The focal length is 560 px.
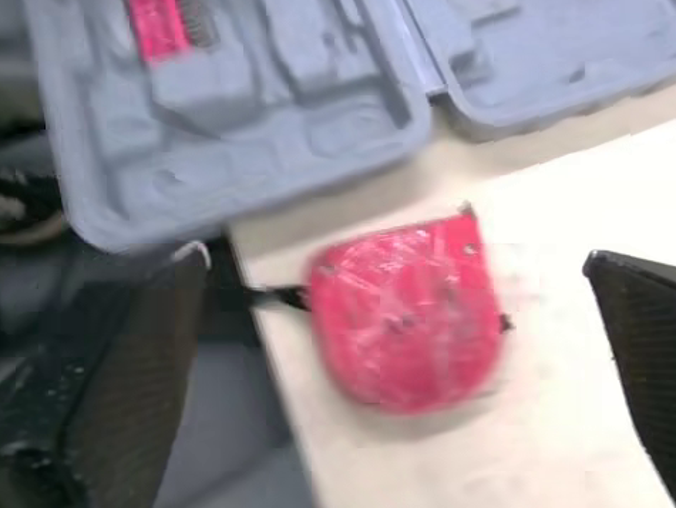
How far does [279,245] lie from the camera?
0.19 meters

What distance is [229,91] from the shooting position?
0.622ft

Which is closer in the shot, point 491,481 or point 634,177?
point 491,481

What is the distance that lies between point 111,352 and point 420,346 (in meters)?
0.12

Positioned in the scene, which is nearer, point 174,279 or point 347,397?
point 174,279

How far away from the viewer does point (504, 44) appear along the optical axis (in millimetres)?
204

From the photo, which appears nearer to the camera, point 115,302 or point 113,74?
point 115,302

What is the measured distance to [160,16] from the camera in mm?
197

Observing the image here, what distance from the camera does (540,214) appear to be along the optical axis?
0.20m

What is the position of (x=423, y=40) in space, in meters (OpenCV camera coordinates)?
(0.030, -0.075, 0.191)

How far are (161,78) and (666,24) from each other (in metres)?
0.19

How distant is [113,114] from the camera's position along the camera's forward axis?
0.19 meters

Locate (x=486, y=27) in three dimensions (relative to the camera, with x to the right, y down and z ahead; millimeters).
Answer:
(56, -86, 205)

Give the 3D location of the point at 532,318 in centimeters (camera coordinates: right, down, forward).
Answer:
(6.6, 2.2, 18.7)

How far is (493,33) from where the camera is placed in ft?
0.67

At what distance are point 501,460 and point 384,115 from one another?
0.395 feet

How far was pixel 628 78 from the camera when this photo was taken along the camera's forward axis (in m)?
0.19

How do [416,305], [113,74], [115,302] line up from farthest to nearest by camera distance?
[113,74]
[416,305]
[115,302]

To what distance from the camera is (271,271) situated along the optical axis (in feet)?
0.62

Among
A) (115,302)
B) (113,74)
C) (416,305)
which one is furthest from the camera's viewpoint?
(113,74)

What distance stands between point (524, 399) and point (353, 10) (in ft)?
0.48

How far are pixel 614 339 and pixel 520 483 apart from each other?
0.10 metres
